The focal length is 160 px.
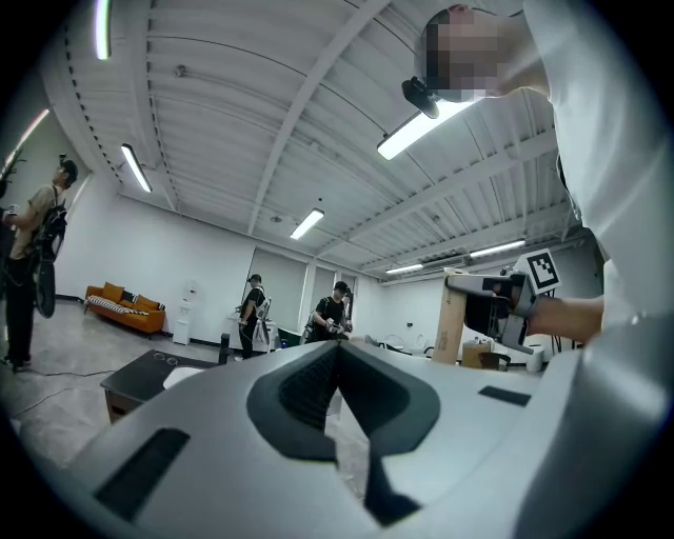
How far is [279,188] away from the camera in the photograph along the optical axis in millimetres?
2297

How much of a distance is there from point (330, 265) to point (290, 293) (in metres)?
1.508

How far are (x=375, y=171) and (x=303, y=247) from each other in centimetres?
291.7

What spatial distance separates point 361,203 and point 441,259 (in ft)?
9.650

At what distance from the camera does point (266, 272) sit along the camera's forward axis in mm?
3908

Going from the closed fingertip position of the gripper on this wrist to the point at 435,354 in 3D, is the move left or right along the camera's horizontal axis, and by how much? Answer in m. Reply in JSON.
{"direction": "right", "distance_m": 0.153}

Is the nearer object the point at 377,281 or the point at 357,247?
the point at 357,247

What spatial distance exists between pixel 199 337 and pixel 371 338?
375.1 centimetres

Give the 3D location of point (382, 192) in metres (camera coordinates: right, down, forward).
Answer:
(0.655, -1.109, 2.168)

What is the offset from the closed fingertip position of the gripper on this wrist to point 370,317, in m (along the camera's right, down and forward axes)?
(1.078, 1.661, 5.108)

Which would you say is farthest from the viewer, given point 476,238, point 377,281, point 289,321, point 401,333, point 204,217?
point 377,281

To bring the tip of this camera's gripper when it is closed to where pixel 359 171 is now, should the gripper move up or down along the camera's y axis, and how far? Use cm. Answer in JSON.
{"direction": "up", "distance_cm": 130.7}

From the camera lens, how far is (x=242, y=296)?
3406 mm

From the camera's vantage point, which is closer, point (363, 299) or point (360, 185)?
point (360, 185)

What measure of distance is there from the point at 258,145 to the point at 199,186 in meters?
1.666

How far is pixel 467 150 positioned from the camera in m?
1.264

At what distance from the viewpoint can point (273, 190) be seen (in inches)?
91.50

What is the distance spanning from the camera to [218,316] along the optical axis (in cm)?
298.1

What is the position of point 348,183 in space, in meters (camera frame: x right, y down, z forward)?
(0.140, -1.197, 2.116)

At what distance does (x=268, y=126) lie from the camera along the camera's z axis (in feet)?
4.312

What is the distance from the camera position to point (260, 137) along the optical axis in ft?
4.712

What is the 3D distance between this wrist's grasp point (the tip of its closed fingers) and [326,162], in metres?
2.181

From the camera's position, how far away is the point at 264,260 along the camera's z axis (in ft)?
12.876

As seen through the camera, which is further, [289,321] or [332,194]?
[289,321]

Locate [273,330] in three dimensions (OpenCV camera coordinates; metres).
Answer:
(-1.427, 1.385, 3.218)

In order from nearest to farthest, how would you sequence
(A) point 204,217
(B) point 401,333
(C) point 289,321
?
(A) point 204,217 → (C) point 289,321 → (B) point 401,333

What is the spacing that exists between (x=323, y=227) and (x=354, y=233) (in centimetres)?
66.7
